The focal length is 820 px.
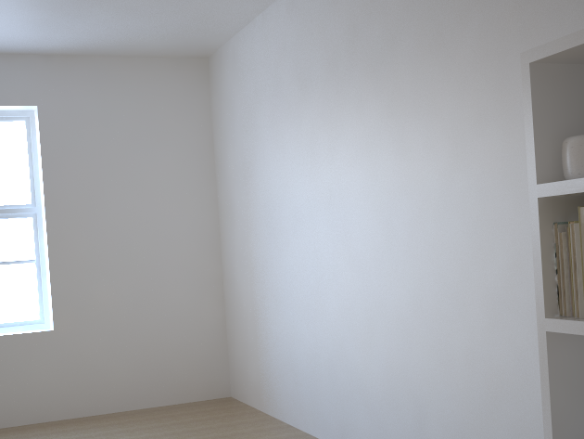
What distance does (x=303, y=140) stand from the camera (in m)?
5.05

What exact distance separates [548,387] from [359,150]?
2.11 metres

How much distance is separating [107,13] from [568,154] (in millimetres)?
3720

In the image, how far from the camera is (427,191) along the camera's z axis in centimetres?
376

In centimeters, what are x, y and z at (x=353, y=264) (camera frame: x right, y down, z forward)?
(34, 24, 450)

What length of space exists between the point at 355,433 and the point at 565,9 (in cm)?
264

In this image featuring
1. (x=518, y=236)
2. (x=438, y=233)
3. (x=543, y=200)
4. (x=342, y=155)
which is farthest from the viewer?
(x=342, y=155)

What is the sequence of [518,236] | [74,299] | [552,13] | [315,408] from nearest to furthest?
[552,13], [518,236], [315,408], [74,299]

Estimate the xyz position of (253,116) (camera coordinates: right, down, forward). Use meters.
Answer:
(-0.27, -0.73, 5.87)

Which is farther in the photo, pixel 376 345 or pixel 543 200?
pixel 376 345

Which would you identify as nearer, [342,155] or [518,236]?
[518,236]

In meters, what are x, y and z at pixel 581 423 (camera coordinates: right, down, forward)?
(0.90, 0.63, 2.53)

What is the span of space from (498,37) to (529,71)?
0.76 m

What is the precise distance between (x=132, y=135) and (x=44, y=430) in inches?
92.4

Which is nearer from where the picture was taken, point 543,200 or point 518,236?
point 543,200

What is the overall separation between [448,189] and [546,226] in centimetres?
110

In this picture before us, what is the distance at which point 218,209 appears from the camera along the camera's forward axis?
6773 millimetres

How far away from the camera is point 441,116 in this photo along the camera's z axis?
3625 mm

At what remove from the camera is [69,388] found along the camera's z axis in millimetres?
6247

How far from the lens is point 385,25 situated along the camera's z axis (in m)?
4.06

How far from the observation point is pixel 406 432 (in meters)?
4.04

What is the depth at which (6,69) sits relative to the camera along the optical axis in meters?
6.22

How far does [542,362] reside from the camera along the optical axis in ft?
8.27
